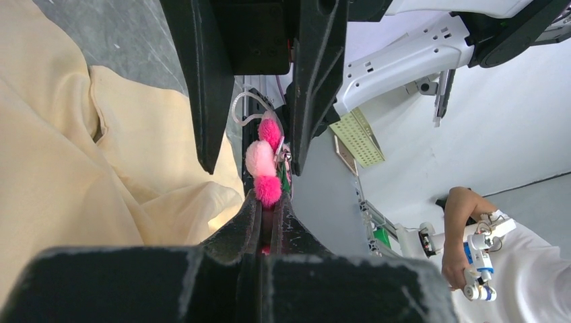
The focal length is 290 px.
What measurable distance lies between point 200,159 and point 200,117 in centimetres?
2.1

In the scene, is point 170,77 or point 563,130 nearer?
point 170,77

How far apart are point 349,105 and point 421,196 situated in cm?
193.0

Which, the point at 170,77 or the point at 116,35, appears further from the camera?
the point at 170,77

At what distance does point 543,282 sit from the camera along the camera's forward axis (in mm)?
827

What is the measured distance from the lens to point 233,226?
0.309ft

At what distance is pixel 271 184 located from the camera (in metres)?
0.124

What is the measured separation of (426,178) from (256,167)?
77.88 inches

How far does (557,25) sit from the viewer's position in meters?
0.490

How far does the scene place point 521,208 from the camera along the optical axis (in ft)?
6.805

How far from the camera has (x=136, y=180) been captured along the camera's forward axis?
0.280m

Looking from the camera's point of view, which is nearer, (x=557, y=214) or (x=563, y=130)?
(x=563, y=130)

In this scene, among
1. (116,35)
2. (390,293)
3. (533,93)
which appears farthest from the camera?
(533,93)

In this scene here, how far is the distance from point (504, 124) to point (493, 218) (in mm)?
854

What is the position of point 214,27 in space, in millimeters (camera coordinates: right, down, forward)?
(-38, -73, 155)

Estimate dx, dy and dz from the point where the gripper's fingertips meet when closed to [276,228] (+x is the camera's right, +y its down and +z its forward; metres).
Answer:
(0.003, 0.003, -0.057)

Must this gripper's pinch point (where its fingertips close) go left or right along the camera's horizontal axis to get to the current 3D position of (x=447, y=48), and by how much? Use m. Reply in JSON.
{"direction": "right", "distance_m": 0.221}

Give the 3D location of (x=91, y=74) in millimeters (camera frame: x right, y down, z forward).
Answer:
(-191, -88, 284)

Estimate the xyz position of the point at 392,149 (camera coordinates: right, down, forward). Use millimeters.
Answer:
(570, -72, 1530)

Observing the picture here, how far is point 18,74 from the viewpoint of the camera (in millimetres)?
230

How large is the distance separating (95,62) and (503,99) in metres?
1.508

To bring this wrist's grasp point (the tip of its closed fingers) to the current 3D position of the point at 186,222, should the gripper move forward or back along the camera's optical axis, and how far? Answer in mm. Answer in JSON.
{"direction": "forward", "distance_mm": 98}

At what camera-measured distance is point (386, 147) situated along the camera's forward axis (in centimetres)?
150.3

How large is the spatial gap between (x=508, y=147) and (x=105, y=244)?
77.91 inches

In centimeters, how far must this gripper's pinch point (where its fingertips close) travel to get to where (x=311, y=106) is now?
5.1

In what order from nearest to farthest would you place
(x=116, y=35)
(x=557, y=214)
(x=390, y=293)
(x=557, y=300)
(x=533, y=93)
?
(x=390, y=293) < (x=116, y=35) < (x=557, y=300) < (x=533, y=93) < (x=557, y=214)

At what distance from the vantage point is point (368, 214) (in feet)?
2.843
